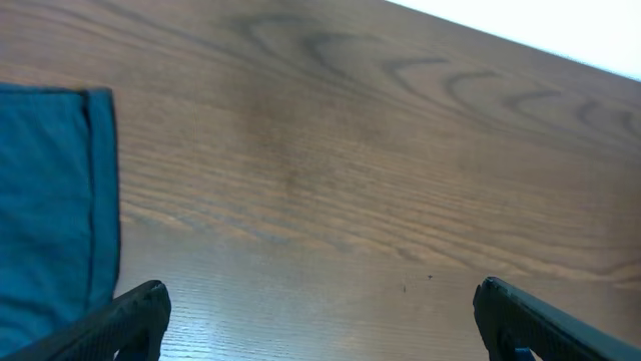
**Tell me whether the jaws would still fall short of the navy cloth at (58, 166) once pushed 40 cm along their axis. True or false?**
False.

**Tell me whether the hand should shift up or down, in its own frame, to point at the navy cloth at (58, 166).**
Down.

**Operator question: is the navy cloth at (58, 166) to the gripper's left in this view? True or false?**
True.

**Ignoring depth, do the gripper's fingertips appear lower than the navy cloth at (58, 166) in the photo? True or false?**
True.

